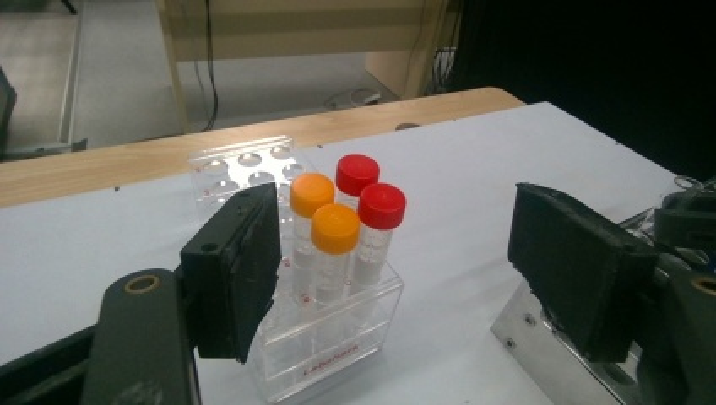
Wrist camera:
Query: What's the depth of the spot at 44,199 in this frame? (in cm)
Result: Looks like 33.0 cm.
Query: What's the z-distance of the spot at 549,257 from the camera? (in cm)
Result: It's about 8.8 cm away.
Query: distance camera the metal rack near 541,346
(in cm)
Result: It's about 22.4 cm away.
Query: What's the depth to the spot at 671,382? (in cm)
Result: 6.0 cm.
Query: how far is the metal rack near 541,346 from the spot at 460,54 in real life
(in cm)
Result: That's roughly 140.6 cm.
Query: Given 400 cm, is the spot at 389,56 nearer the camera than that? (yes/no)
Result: yes
